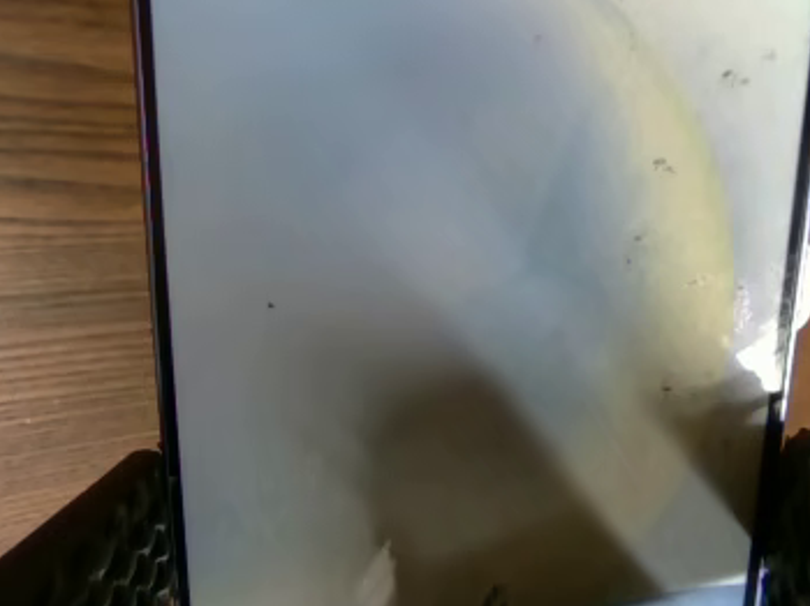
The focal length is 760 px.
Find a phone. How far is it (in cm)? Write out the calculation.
Position in the image: (487, 8)
Endpoints: (149, 226), (804, 226)
Span in pixels = 804 - 149 = 655 px
Real span ~ 7.2 cm
Distance from the camera = focal length * real span / span in pixels = 760 * 7.2 / 655 = 8.4 cm
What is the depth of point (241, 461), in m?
0.09
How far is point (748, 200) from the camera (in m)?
0.08
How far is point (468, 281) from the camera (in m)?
0.09
